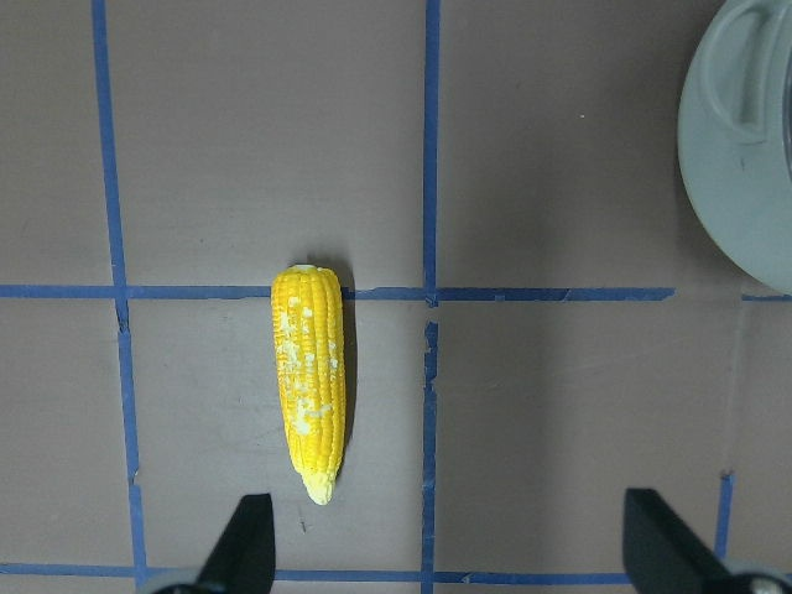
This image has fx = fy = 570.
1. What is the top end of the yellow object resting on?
A strip of blue tape
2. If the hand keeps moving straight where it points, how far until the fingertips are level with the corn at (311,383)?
~239 millimetres
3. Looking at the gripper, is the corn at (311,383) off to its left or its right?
left
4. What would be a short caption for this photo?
Toy corn on a taped grid surface
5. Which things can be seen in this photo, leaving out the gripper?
An ear of corn, blue tape lines, a pale rounded object with a handle, a grey-brown surface
